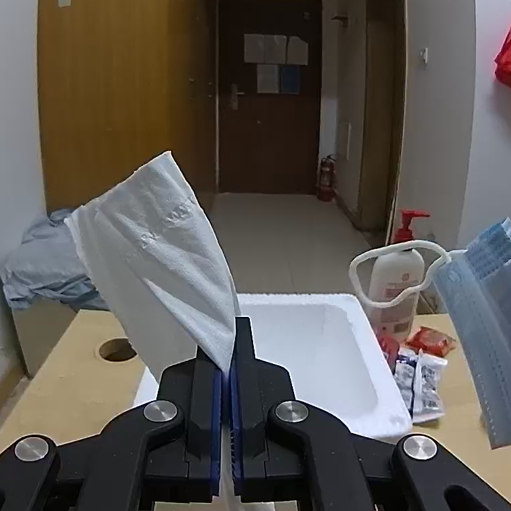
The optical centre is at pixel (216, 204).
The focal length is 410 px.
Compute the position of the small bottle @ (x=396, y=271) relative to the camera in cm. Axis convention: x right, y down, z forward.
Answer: (23.3, 6.5, 51.7)
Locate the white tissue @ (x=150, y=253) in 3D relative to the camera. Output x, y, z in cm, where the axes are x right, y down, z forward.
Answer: (-1.8, 0.8, 10.5)
